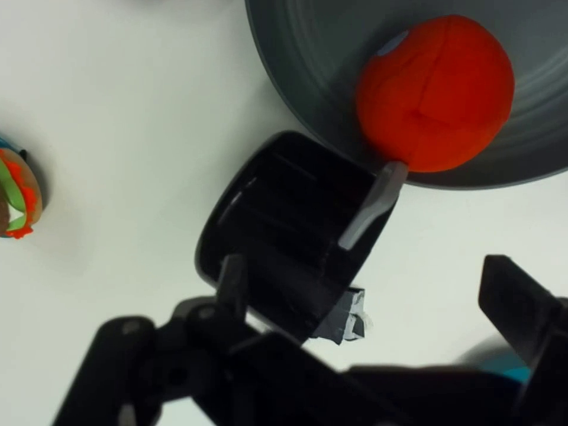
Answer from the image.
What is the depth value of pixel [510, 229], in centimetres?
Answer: 29.9
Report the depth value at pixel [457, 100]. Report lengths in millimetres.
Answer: 203
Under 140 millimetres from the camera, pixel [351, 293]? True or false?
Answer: false
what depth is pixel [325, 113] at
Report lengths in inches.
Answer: 11.1
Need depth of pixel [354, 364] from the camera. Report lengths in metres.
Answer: 0.364
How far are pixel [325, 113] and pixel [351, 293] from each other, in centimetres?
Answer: 13.8
